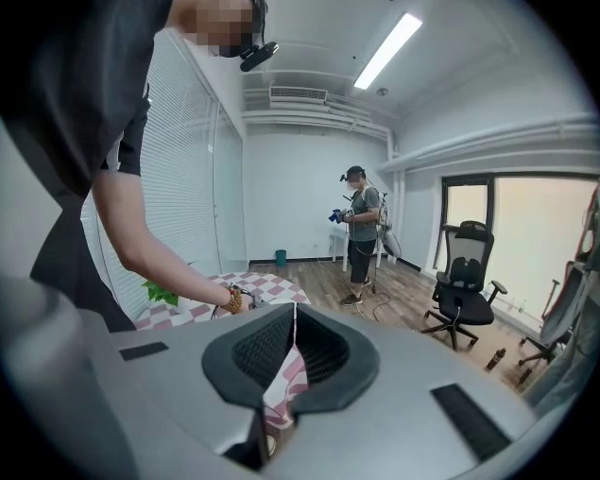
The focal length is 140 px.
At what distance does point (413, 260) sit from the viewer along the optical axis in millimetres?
2454

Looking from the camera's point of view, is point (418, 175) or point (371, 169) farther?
point (371, 169)

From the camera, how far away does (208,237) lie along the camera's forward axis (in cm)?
119.1

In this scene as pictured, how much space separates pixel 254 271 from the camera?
8.050 feet

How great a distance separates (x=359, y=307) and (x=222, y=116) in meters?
2.744

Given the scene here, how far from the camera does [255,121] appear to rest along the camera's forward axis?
78.85 inches

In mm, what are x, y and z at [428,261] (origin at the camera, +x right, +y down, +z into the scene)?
(2375, 406, 2119)

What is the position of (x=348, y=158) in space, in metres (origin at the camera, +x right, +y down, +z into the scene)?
(1.001, -1.683, 2.625)

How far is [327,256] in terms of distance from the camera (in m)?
2.996

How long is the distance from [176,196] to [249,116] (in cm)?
215.6

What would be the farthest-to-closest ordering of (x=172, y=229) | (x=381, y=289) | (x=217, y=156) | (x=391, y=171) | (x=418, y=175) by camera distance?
(x=391, y=171) > (x=418, y=175) > (x=381, y=289) > (x=217, y=156) > (x=172, y=229)

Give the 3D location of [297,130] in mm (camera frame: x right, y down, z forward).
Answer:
(-50, -2157, 2404)

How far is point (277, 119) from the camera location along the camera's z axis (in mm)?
1994

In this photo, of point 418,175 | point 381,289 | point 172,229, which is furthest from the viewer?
point 418,175

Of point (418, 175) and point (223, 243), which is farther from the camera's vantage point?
point (418, 175)

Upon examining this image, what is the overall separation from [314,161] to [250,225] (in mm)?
1755

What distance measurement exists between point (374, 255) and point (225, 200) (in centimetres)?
319.4

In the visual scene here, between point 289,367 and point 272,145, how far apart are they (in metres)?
3.033

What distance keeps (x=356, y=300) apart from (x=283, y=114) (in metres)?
2.963

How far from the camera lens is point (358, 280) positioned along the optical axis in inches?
61.16

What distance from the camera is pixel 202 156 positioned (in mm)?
990

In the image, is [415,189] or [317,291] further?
[415,189]

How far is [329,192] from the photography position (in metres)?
2.720
